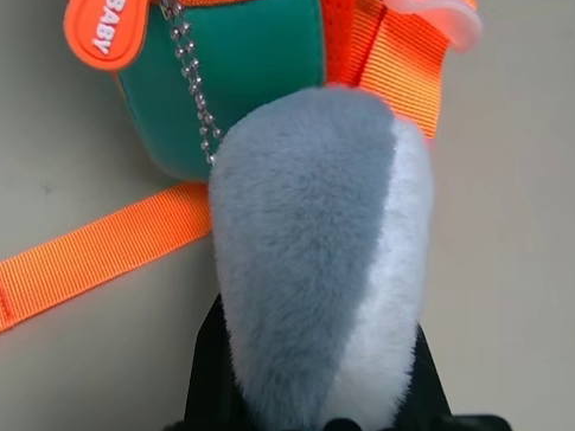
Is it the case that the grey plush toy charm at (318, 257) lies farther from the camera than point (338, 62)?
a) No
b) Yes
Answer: a
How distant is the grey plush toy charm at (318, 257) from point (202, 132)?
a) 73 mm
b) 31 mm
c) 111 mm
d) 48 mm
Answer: a
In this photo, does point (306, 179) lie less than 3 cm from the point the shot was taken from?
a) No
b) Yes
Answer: a
